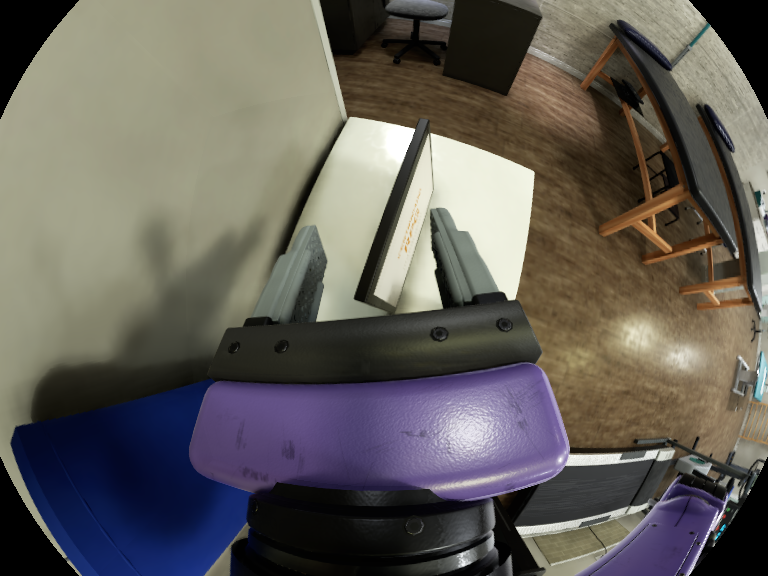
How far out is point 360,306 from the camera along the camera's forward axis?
0.426 meters

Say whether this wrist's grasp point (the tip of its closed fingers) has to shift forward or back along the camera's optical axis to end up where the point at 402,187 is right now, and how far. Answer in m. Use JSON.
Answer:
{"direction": "forward", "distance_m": 0.109}

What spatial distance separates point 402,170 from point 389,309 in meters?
0.194

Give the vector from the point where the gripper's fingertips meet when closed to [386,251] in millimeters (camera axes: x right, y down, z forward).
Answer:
(8, -7, 113)

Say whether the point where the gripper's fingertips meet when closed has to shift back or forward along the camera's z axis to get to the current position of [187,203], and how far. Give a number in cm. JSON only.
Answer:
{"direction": "forward", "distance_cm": 5.3}

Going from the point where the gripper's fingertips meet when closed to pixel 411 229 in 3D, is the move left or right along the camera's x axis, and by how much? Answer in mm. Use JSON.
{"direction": "right", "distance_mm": 44}

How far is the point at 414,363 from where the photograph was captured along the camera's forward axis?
0.057 m

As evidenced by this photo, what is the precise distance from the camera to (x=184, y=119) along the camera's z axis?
15.0 centimetres

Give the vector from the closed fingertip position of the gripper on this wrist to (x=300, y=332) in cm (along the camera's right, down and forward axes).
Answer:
(-1.9, 4.4, -8.1)

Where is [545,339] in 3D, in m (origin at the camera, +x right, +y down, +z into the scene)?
(0.853, 0.272, 1.129)

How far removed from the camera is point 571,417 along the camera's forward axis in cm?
106.2

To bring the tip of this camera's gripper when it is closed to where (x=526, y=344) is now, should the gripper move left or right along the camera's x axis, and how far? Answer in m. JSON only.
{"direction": "right", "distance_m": 0.041}

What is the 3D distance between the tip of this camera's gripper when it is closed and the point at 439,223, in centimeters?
4.3

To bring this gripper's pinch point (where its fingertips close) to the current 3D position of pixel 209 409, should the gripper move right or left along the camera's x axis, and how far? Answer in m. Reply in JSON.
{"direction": "left", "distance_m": 0.041}

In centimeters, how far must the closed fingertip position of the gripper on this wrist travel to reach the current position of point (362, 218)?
31.0

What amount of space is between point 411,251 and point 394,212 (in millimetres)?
147

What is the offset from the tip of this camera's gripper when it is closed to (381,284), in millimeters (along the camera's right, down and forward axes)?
(2, 28, 131)

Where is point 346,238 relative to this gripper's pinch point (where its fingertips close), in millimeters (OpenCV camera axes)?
(-62, -56, 291)

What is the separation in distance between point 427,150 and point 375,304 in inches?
8.56

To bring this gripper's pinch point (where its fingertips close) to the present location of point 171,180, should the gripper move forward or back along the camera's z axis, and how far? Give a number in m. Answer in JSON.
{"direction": "forward", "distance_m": 0.020}
